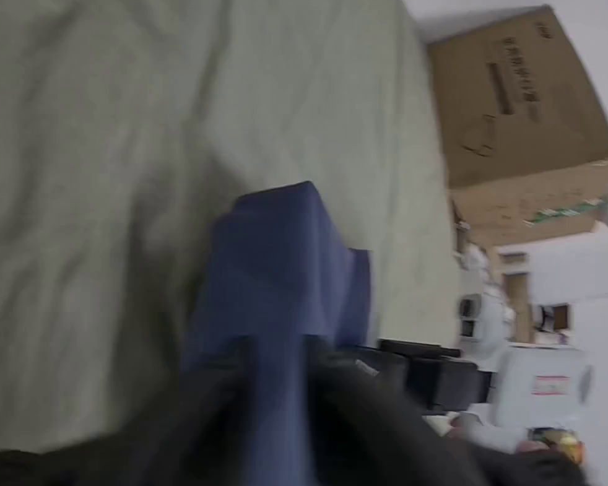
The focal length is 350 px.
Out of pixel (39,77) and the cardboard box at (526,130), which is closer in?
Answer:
Pixel (39,77) is closer.
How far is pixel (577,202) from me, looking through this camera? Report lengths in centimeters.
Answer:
Approximately 86.8 cm.
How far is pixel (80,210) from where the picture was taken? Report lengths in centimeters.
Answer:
It's about 14.0 cm away.
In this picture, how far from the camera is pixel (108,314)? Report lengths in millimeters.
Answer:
The camera is 148 mm from pixel (108,314).
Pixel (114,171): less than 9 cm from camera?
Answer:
No
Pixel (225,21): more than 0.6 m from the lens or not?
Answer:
No
